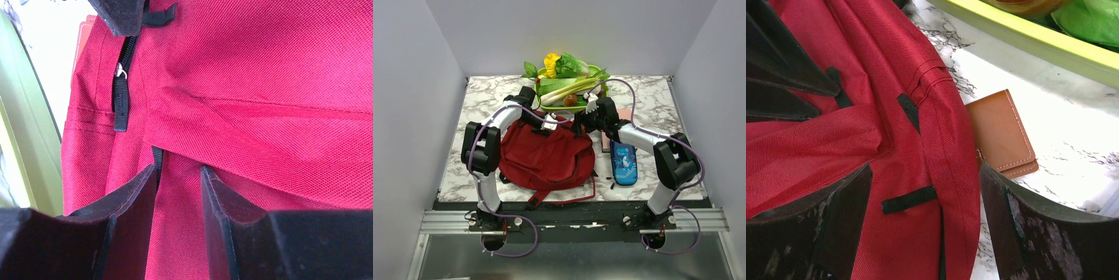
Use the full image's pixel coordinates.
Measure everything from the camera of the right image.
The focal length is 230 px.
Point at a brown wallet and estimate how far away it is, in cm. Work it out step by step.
Position in the image: (1002, 134)
Endpoints: (983, 98), (1014, 178)
Apparent span = √((1014 - 983)² + (178 - 98)²) = 86 px
Actual span ≈ 7.9 cm
Distance = focal length · actual span / apparent span = 230 · 7.9 / 86 = 21.1 cm
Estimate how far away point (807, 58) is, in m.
0.176
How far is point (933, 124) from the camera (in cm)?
17.7
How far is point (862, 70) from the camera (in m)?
0.200
